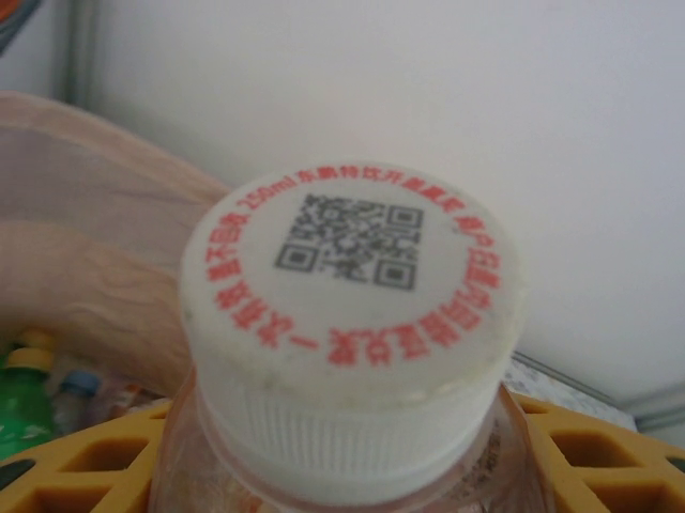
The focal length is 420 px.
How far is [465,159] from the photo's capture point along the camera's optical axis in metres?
0.559

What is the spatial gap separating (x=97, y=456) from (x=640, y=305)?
2.805ft

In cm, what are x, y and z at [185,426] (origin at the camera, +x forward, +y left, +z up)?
(7.1, 2.6, -2.9)

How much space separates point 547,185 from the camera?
56.9 centimetres

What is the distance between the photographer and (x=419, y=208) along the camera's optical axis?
0.230 ft

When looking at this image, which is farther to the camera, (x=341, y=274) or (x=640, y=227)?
(x=640, y=227)

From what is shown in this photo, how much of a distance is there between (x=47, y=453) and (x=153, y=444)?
0.052 feet

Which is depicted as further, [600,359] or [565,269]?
[600,359]

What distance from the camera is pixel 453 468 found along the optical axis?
0.209 feet

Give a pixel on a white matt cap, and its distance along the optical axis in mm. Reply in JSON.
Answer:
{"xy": [353, 321], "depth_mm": 53}

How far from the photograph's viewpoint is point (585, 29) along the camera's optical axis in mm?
430

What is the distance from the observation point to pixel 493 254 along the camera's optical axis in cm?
6.3

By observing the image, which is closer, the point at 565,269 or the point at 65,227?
the point at 65,227

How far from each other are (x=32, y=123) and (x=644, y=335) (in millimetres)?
940

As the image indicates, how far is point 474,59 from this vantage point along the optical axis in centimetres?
46.5

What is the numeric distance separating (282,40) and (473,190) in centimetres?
32.0

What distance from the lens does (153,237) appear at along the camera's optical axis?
27.6 cm

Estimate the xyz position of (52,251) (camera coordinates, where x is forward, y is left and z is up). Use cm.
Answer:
(30.5, 20.8, 0.4)
